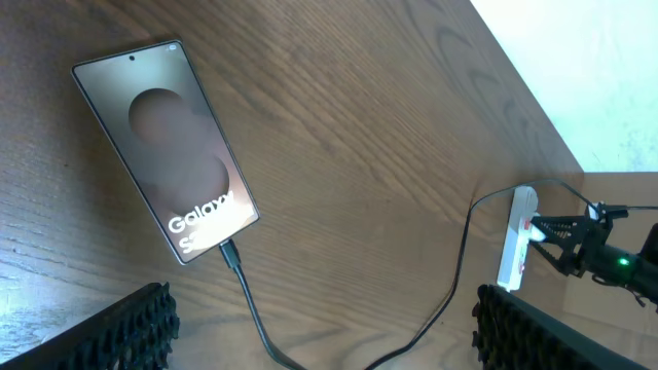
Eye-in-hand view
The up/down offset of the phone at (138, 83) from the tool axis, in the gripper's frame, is three centimetres up.
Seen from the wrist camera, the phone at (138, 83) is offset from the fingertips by fourteen centimetres to the left.
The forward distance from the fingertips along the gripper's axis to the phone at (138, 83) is eighteen centimetres.
